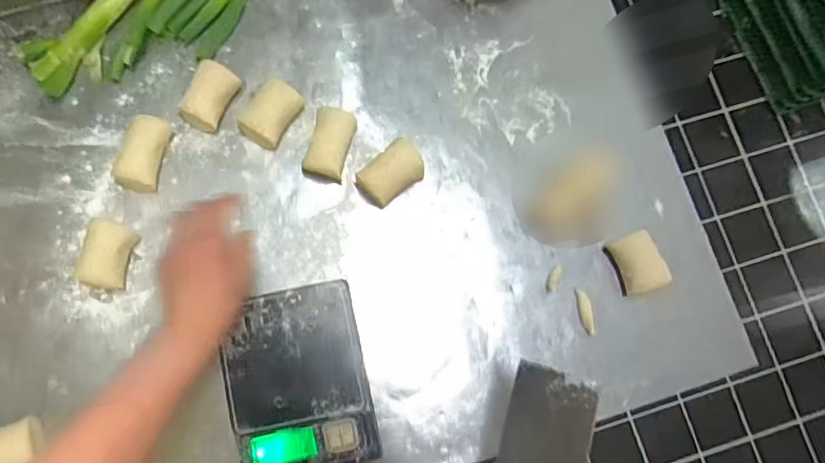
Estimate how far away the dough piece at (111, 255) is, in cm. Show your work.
Endpoints: (117, 222), (96, 289)
Physical size ≈ 8.1 cm
Apparent size = √((117 − 96)² + (289 − 222)²) = 70 px
Focal length ≈ 500 px
Depth = focal length × physical size / apparent size = 500 × 8.1 / 70 = 57.9 cm
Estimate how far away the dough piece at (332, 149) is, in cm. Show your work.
Endpoints: (340, 108), (320, 178)
Physical size ≈ 8.7 cm
Apparent size = √((340 − 320)² + (178 − 108)²) = 73 px
Depth = focal length × physical size / apparent size = 500 × 8.7 / 73 = 59.6 cm
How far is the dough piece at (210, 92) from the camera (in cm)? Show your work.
Endpoints: (225, 66), (193, 126)
Physical size ≈ 8.1 cm
Apparent size = √((225 − 193)² + (126 − 66)²) = 68 px
Depth = focal length × physical size / apparent size = 500 × 8.1 / 68 = 59.6 cm
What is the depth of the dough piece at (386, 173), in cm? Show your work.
Endpoints: (364, 197), (418, 150)
Physical size ≈ 8.5 cm
Apparent size = √((418 − 364)² + (197 − 150)²) = 72 px
Depth = focal length × physical size / apparent size = 500 × 8.5 / 72 = 59.0 cm
